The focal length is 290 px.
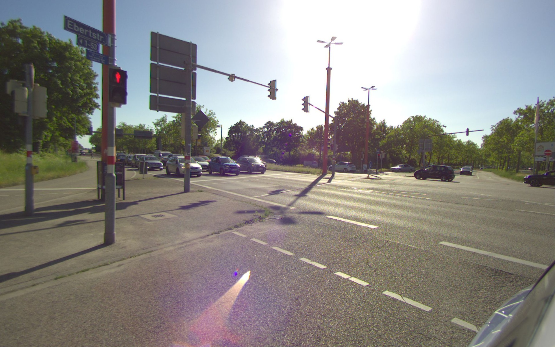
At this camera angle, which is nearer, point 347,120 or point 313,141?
point 347,120

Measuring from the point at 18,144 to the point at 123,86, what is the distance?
27403 millimetres

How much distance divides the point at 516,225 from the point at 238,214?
7114 mm

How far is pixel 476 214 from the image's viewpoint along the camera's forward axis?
8.60 m

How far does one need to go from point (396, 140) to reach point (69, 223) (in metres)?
62.7

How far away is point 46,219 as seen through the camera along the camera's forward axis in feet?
21.7

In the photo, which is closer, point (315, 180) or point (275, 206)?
point (275, 206)

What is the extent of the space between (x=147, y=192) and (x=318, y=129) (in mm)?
54391

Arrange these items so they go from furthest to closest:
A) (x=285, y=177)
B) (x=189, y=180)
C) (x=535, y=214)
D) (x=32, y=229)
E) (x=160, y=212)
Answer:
1. (x=285, y=177)
2. (x=189, y=180)
3. (x=535, y=214)
4. (x=160, y=212)
5. (x=32, y=229)

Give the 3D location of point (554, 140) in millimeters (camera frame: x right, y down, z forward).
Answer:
(32445, -3270, 33148)

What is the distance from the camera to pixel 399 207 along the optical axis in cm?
959

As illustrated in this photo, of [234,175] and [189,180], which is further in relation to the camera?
[234,175]

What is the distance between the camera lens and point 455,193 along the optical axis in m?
14.0

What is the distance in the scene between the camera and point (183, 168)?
68.1 feet

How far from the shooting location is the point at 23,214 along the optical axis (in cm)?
692

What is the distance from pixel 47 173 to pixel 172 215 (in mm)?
14495

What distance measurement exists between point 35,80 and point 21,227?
11.3 feet

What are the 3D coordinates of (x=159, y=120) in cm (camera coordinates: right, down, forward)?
(-3020, -1271, 7568)

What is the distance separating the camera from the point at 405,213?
28.2 ft

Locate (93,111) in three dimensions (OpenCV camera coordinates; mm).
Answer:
(-21599, -6715, 34365)

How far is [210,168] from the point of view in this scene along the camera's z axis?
25602 millimetres

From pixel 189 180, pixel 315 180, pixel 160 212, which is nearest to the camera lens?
pixel 160 212

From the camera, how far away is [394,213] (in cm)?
855
